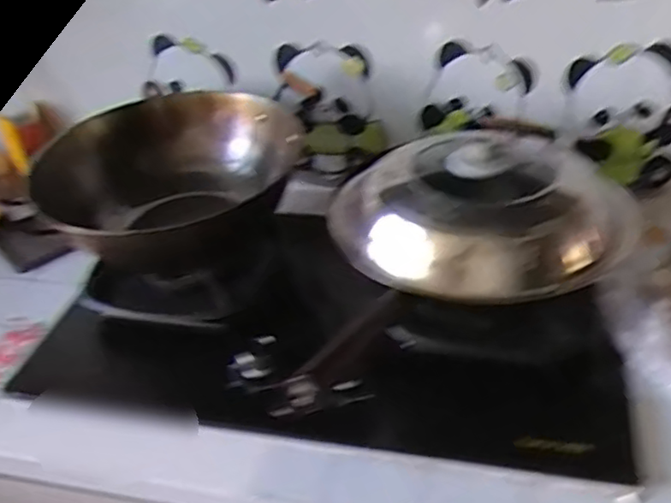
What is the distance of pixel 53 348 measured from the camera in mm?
913

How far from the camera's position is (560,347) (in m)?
0.775

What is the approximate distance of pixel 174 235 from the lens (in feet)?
2.691

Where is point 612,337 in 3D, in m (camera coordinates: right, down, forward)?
(0.317, 0.098, 0.764)

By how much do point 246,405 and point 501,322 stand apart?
0.322 metres

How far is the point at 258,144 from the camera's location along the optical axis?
3.354ft

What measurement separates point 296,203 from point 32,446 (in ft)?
1.736

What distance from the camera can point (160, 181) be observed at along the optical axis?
104.3 centimetres

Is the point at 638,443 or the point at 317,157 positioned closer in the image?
the point at 638,443

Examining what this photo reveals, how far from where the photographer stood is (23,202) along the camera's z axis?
0.892 meters

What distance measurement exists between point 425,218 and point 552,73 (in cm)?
40.0

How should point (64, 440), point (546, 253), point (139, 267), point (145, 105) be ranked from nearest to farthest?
point (546, 253) → point (64, 440) → point (139, 267) → point (145, 105)

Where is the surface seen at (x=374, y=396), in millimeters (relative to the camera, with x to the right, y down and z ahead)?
(46, 170, 781)

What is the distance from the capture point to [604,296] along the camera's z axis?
76.5cm

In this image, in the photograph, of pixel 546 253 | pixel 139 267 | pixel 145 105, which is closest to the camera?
pixel 546 253

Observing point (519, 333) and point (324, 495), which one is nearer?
point (324, 495)

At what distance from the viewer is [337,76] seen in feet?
3.511

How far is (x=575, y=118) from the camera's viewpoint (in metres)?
0.973

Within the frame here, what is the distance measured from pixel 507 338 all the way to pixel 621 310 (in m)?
0.131

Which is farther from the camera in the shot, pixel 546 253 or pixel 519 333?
pixel 519 333

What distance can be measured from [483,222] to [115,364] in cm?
54.4

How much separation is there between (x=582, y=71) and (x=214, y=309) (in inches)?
23.80

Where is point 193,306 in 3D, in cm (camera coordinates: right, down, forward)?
(-18.5, 7.2, 87.1)
